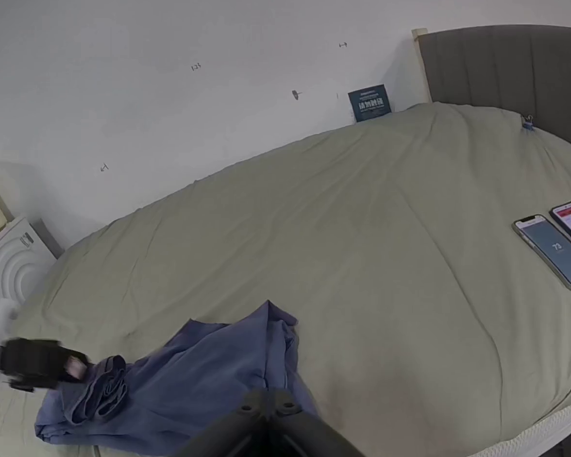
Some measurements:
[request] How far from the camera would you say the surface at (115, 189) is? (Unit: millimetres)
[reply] 1249 mm
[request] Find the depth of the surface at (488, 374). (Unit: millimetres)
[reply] 188 mm
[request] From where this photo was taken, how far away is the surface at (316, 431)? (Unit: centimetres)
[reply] 6.7 cm
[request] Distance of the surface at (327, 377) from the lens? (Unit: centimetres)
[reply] 25.0 cm
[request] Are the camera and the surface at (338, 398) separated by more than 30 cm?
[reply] no
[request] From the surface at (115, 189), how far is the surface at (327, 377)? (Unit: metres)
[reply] 1.407 m
